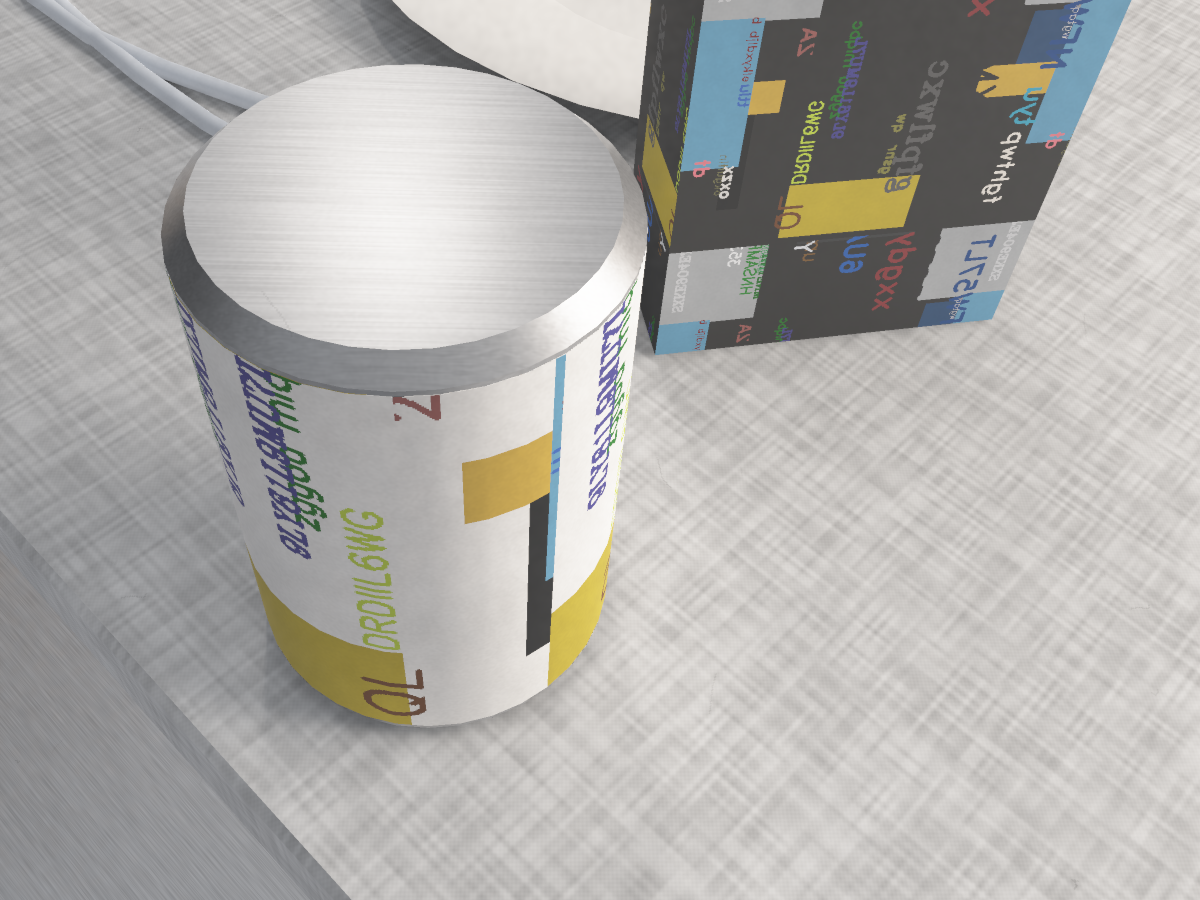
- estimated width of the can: 0.07 m
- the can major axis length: 0.12 m
